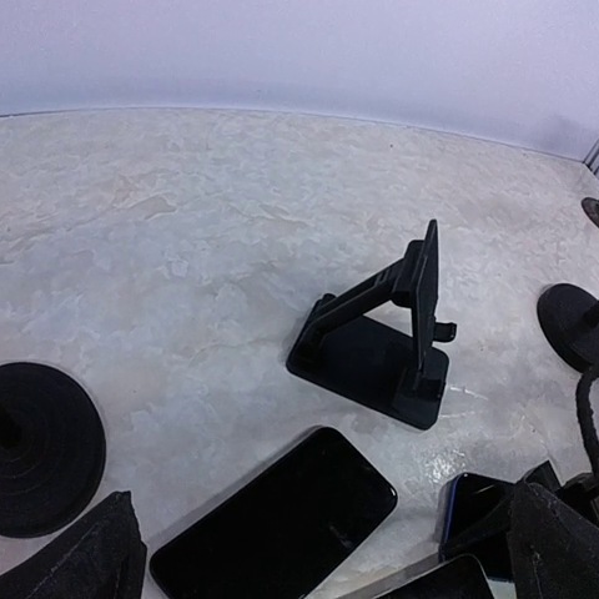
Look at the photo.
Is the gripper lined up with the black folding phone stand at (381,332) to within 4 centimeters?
Nope

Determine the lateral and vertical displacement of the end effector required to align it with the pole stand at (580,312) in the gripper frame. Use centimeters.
It's 27.4 centimeters right and 10.4 centimeters down in the gripper's frame.

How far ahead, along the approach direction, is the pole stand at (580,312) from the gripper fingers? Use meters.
The pole stand at (580,312) is 0.297 meters ahead.

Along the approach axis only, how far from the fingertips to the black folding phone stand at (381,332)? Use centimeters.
Estimated 23.1 centimeters.

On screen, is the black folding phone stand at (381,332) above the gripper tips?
Yep.

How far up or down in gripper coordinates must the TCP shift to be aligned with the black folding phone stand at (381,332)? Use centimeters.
Move 8.5 centimeters down.

